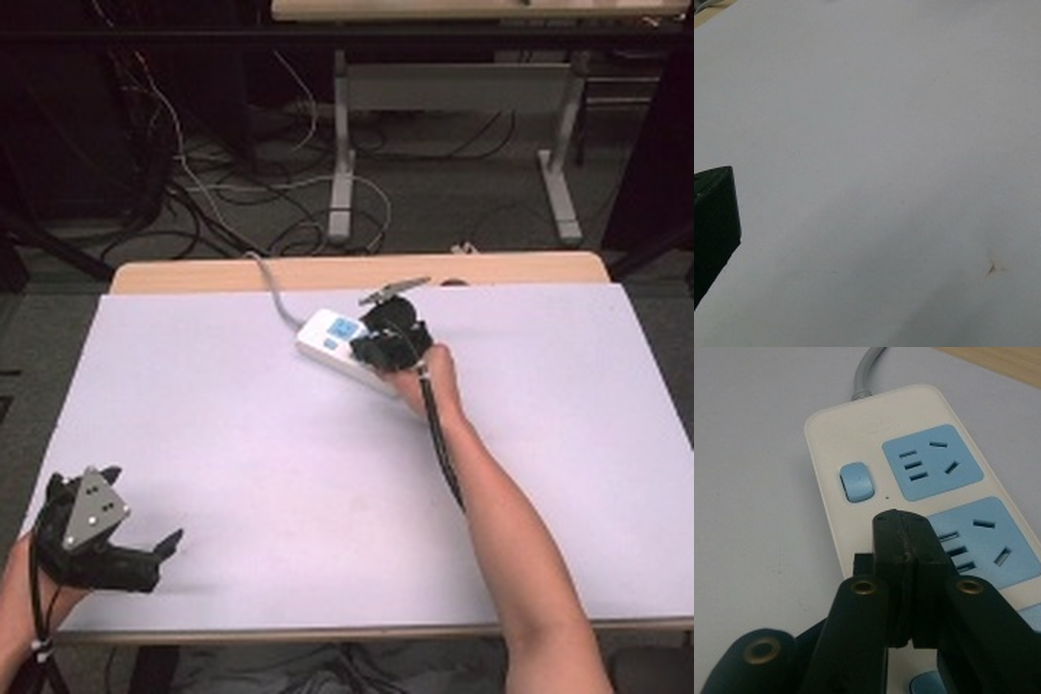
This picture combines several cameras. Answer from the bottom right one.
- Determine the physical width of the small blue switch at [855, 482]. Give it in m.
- It measures about 0.012 m.
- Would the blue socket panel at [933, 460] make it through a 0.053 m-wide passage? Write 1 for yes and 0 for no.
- 1
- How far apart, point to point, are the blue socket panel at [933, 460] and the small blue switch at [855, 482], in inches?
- Roughly 1.4 in in a straight line.
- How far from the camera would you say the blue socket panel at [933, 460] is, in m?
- Roughly 0.132 m.
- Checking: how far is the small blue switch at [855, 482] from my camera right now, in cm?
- Roughly 12.8 cm.
